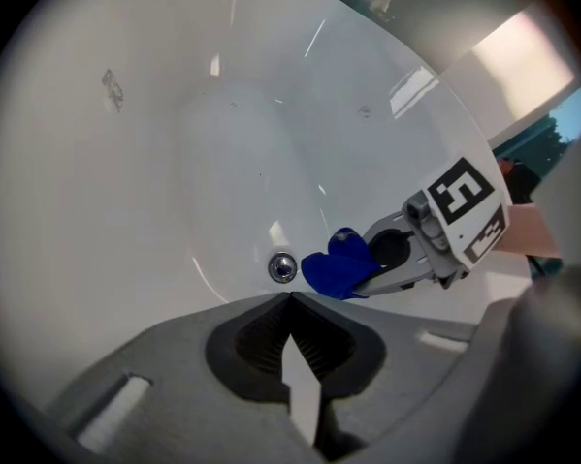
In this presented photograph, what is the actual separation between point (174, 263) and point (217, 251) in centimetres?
9.4

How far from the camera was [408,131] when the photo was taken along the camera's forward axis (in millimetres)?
234

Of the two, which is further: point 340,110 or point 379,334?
point 340,110

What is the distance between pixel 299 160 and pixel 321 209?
0.165m

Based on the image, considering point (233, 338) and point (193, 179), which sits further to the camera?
point (193, 179)

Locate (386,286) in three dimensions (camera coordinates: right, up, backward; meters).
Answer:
(0.109, -0.063, -0.145)

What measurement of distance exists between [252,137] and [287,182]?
178 millimetres

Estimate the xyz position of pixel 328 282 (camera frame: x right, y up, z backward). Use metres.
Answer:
(0.047, -0.063, -0.175)

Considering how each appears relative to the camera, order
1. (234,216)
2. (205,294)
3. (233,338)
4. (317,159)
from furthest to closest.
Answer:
1. (317,159)
2. (234,216)
3. (205,294)
4. (233,338)

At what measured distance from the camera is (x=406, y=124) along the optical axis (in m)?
0.233

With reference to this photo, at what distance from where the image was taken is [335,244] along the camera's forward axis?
0.191 meters

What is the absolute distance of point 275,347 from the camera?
87 mm

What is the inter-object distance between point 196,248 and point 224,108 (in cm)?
44.5

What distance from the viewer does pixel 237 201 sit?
321 mm

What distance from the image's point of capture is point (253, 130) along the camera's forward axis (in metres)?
0.379

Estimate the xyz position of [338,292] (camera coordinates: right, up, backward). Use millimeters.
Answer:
(57, -73, -166)

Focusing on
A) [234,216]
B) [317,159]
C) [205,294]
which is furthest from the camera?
[317,159]

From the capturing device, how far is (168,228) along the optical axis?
25.3cm

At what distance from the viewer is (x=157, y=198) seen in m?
0.248

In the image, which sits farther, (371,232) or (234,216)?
(234,216)

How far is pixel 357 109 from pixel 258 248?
445 mm

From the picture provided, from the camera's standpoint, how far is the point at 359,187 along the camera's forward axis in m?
0.338

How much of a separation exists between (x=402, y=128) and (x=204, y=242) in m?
0.513
